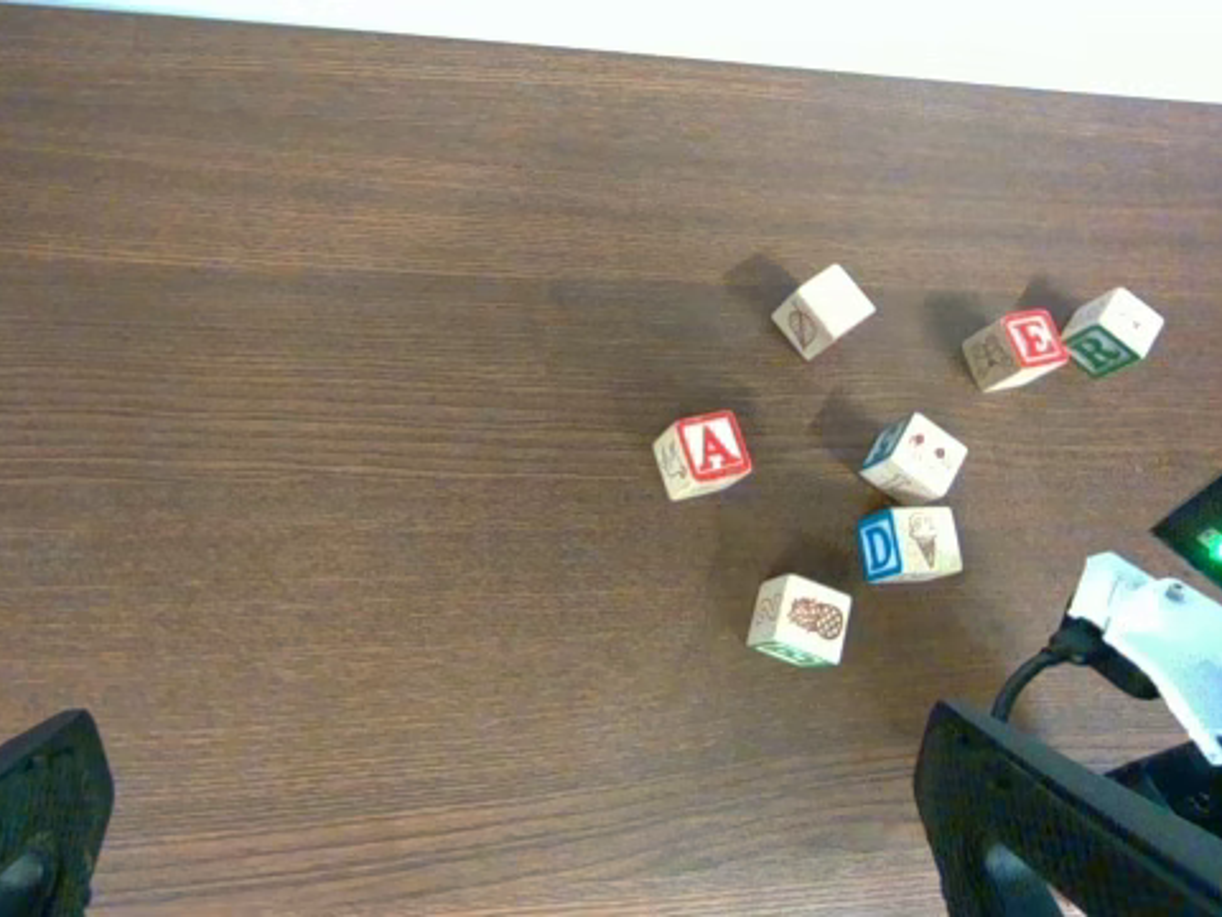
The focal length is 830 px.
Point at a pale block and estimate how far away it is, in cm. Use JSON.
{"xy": [803, 610], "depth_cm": 35.4}
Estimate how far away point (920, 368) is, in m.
0.44
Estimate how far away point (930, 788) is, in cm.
9.3
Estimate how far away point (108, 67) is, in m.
0.41
